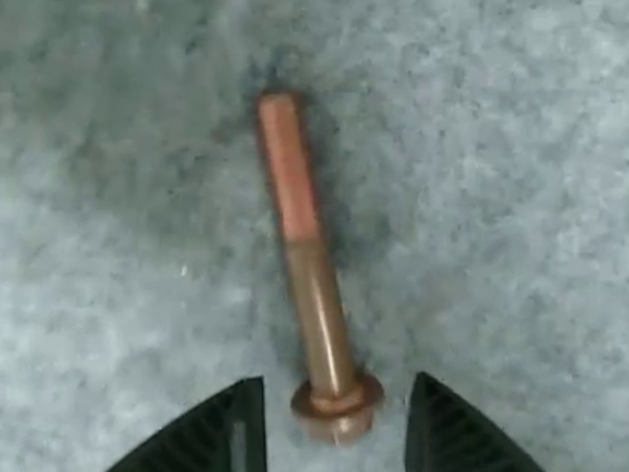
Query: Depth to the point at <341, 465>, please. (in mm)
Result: 169 mm
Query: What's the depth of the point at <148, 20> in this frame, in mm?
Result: 129 mm
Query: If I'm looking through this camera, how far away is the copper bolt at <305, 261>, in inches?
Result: 5 in
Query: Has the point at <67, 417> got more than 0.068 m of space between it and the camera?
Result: yes
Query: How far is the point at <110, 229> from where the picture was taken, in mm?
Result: 143 mm
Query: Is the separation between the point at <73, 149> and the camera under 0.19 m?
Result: yes
